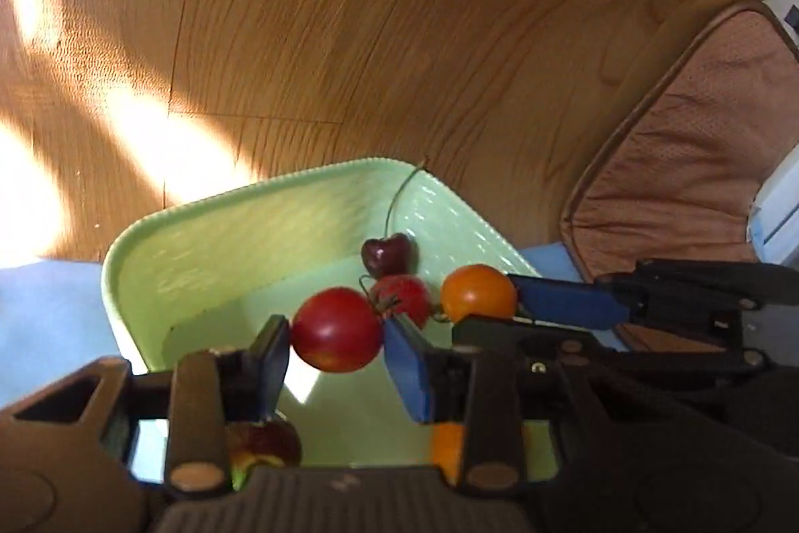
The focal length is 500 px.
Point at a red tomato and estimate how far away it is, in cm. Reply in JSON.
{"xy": [338, 335], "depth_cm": 14.2}
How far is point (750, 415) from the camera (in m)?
0.09
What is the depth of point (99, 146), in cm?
22.3
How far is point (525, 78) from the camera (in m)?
0.27
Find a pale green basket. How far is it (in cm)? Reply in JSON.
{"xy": [199, 275], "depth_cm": 20.1}
